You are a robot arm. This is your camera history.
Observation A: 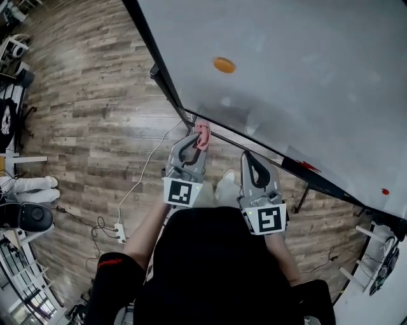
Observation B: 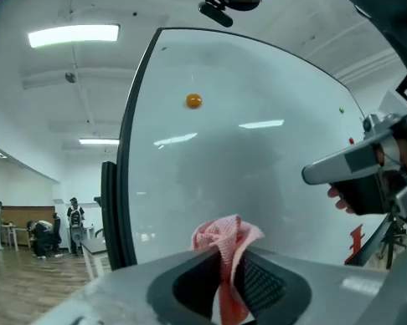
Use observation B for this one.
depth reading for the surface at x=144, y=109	9.4 in.
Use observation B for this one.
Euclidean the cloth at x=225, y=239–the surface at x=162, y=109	9.6 in.
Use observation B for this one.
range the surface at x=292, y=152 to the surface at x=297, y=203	4.3 in.
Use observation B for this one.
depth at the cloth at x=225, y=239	3.0 in.
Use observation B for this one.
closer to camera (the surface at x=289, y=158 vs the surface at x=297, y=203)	The surface at x=297, y=203.
